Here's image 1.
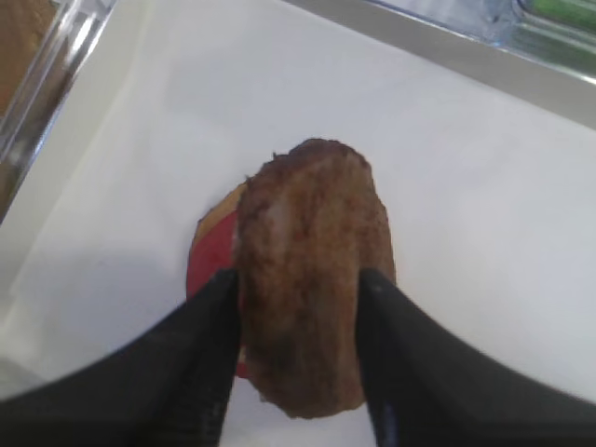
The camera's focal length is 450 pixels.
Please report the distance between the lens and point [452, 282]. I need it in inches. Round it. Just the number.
8
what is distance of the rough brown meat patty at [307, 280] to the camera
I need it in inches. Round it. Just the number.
5
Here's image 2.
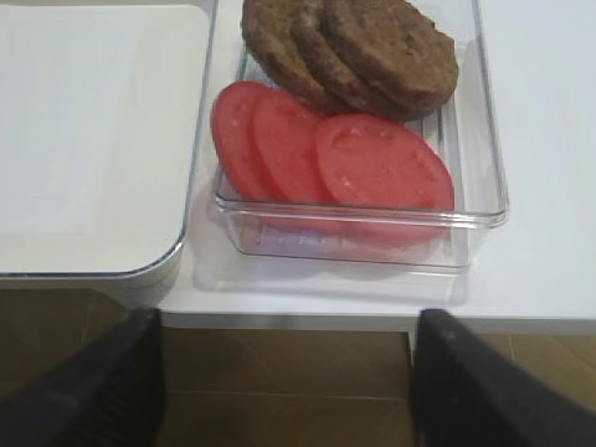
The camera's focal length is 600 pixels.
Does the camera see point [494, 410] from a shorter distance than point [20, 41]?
yep
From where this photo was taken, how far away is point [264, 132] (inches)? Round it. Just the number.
12
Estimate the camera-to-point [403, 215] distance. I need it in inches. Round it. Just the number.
11
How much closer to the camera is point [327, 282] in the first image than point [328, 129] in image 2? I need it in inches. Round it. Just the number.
8
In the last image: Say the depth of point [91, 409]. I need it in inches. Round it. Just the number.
3
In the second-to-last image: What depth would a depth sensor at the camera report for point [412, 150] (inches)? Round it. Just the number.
9
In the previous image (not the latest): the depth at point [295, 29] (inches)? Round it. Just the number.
9
